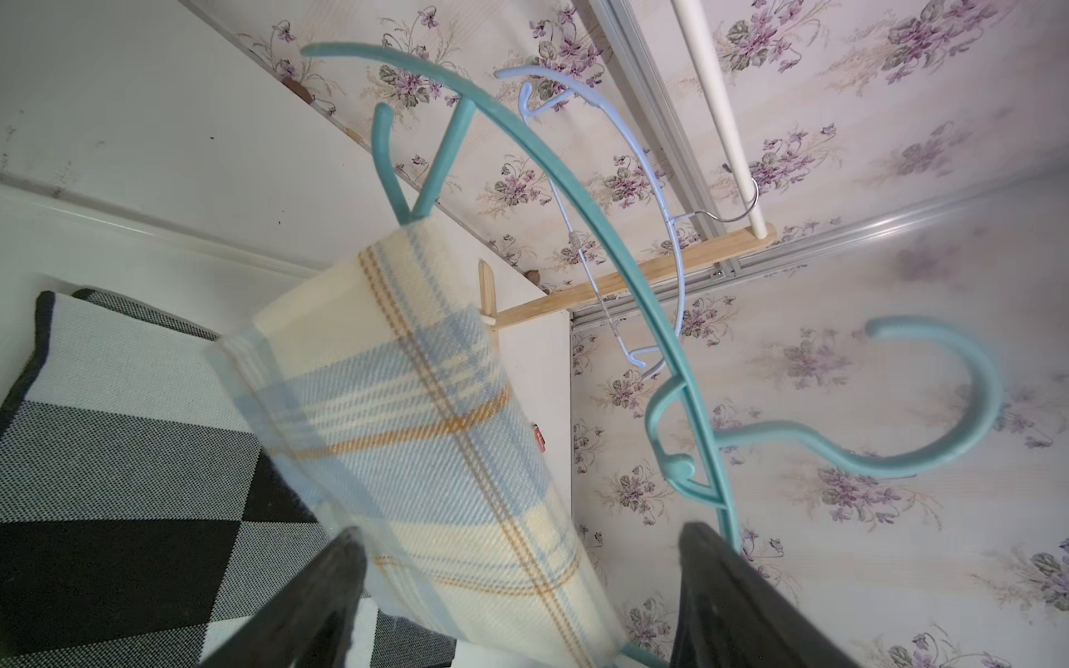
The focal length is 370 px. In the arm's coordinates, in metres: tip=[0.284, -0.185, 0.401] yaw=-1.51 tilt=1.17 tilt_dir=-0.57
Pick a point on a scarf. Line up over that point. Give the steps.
Scarf: pixel (434, 462)
Going straight down, the gripper lands at: (150, 501)
Gap right in the picture ≈ 0.035 m
Gap up in the picture ≈ 0.021 m
Picture right, in the arm's axes = (cos(yaw), sin(yaw)) = (cos(-1.51), sin(-1.51)) = (0.061, -0.998)
Picture up, in the arm's axes = (-sin(yaw), cos(yaw)) = (0.998, 0.061)
Move = gap right × picture right + gap up × picture up = 0.035 × (0.061, -0.998) + 0.021 × (0.998, 0.061) = (0.023, -0.034) m
New position = tip + move = (0.284, -0.185) + (0.023, -0.034) = (0.307, -0.219) m
Distance to move = √(0.023² + (-0.034)²) = 0.041 m
Lined up before moving (within 0.02 m)? 0.041 ≥ 0.02, so no
